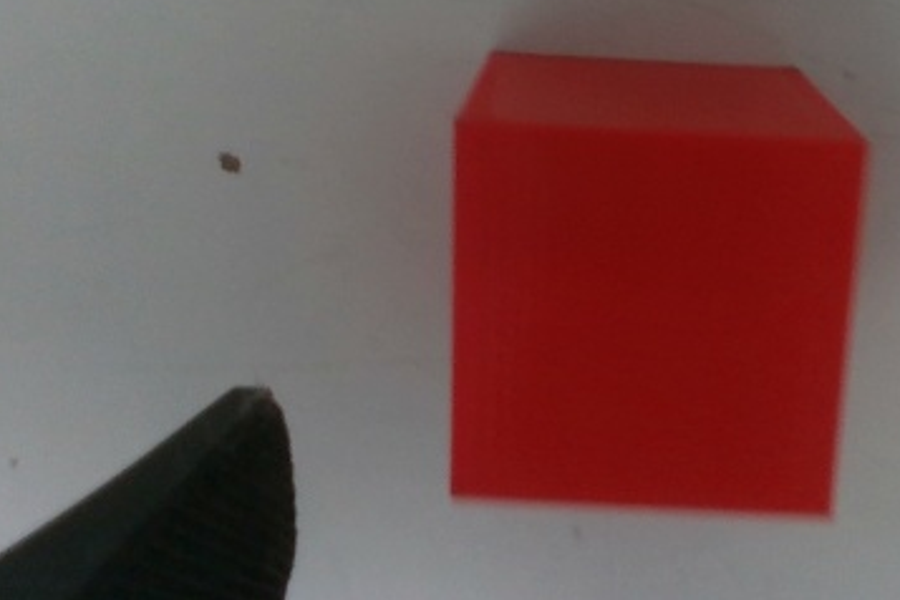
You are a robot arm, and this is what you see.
How far do the arm's fingertips sit from the red cube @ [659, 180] in centimeters? Just the number.
3.5
